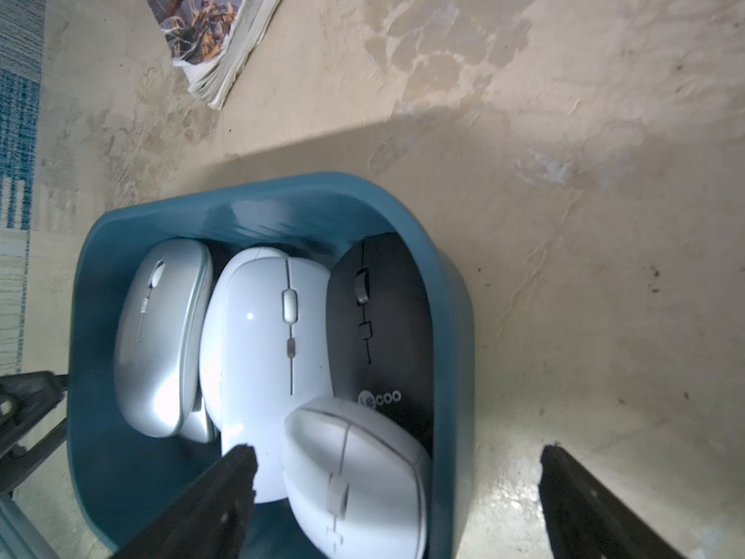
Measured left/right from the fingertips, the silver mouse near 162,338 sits 123 mm to the left.
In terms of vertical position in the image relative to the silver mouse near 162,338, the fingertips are further down.
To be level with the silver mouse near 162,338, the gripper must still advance 75 mm.
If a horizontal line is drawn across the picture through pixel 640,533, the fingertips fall above it.
